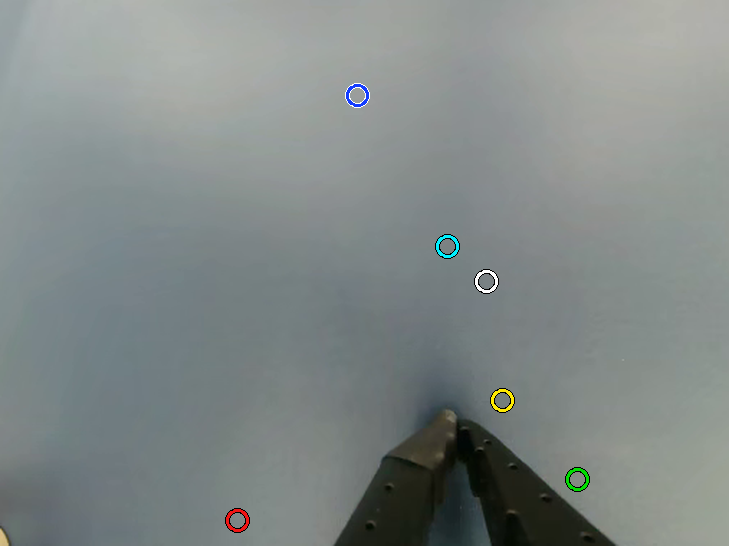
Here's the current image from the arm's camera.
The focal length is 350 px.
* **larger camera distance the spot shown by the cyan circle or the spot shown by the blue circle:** the spot shown by the blue circle
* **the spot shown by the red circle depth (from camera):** 144 millimeters
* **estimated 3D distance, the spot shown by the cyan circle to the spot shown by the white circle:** 23 millimeters
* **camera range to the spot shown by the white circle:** 147 millimeters
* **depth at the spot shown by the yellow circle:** 135 millimeters
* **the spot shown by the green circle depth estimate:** 124 millimeters
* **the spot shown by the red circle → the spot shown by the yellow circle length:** 119 millimeters
